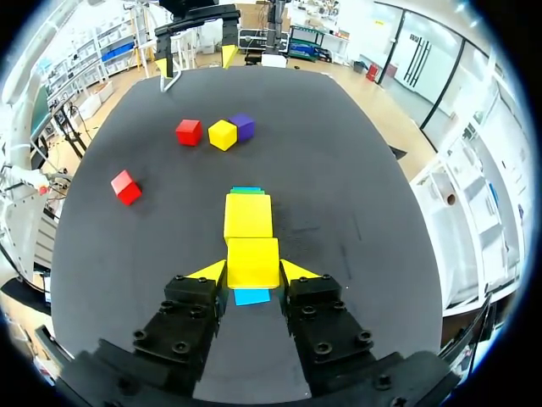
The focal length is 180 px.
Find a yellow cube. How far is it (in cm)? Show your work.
Location: (252, 258)
Edges: (227, 263), (278, 263)
Size in pixels = 278 - 227 = 51 px
Physical size ≈ 3.0 cm
Depth = focal length · physical size / size in pixels = 180 · 3.0 / 51 = 10.6 cm
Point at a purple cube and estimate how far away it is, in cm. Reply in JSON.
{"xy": [241, 120], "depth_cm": 25.3}
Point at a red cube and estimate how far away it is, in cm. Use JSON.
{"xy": [127, 190], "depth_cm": 18.6}
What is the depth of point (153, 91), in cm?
36.1
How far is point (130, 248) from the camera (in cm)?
17.2
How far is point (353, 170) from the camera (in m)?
0.263
